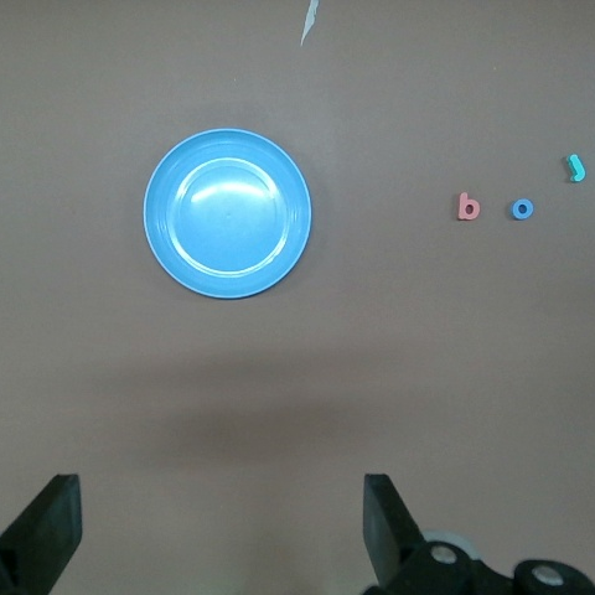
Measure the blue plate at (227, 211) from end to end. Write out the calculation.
Physical size ~ 19.8 cm
Endpoints: (227, 129), (227, 298)
Size in the image = 298 - 129 = 169 px
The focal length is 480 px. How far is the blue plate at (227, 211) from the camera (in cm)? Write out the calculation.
Depth = focal length * physical size / size in the image = 480 * 19.8 / 169 = 56.2 cm
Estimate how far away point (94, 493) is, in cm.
63.3
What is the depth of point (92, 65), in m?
0.567
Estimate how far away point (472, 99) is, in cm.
57.6
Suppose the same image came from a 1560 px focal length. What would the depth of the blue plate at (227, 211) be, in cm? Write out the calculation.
Depth = focal length * physical size / size in the image = 1560 * 19.8 / 169 = 182.8 cm
